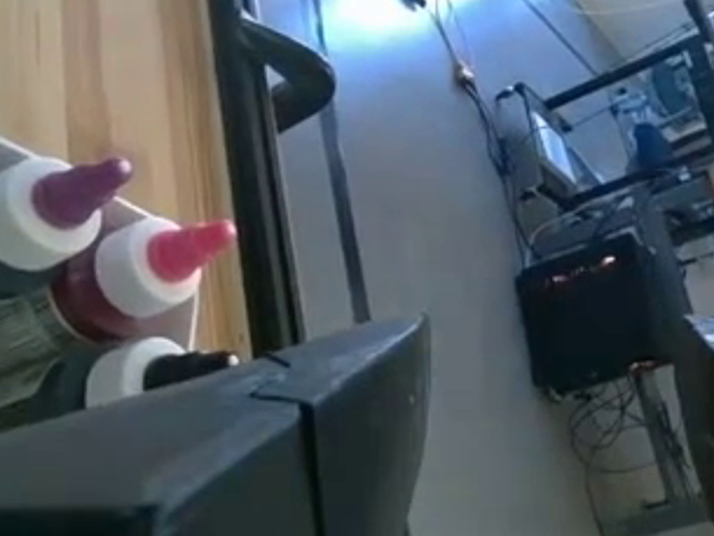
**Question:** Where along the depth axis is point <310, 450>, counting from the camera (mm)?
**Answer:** 66 millimeters

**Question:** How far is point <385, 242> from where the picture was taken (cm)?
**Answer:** 222.3 centimeters

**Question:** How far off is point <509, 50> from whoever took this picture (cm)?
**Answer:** 362.8 centimeters

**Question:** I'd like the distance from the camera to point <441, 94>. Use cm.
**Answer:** 287.5 centimeters

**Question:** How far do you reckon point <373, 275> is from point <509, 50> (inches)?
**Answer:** 78.4 inches

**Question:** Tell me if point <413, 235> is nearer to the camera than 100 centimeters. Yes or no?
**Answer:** no

